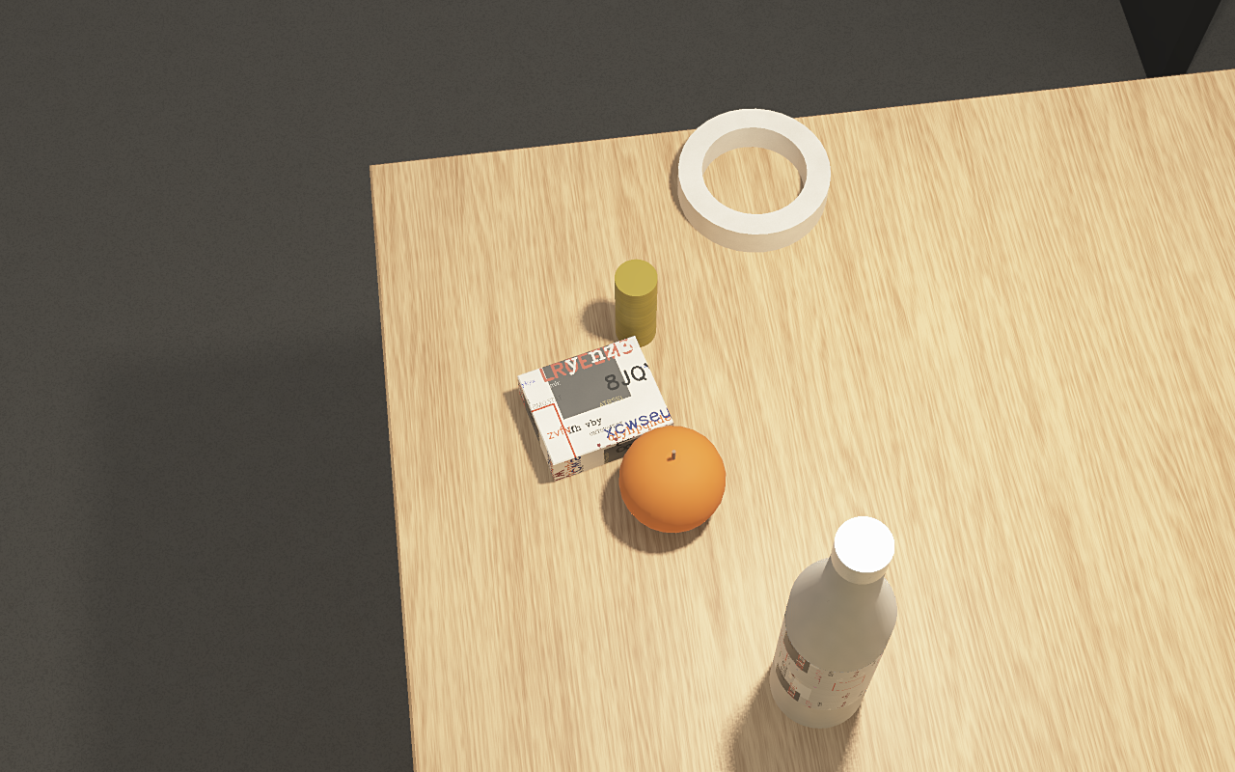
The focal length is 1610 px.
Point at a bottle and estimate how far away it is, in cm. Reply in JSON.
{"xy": [836, 627], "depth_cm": 85.9}
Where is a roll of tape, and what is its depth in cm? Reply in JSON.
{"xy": [756, 135], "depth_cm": 118.8}
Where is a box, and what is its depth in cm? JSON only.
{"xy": [592, 406], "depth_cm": 107.1}
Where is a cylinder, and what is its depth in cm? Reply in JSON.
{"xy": [636, 301], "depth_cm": 106.6}
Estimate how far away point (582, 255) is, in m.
1.16
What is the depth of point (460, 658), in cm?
102.0
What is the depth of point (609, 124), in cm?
223.6
